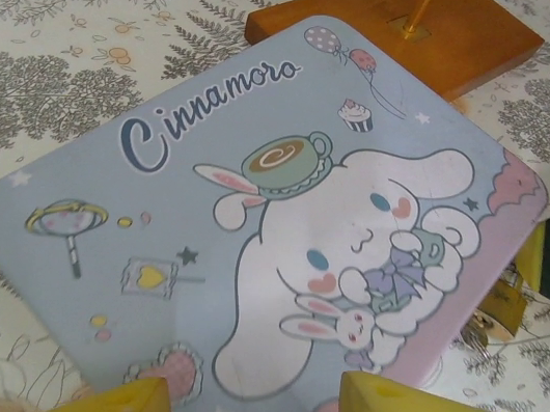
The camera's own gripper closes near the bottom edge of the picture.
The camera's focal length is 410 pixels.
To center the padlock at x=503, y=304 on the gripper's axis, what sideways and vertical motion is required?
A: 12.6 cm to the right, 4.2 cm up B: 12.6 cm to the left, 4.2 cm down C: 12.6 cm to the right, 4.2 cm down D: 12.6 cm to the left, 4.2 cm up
C
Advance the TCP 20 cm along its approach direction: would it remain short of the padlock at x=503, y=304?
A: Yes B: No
B
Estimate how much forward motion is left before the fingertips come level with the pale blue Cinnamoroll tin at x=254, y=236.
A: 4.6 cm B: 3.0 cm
A
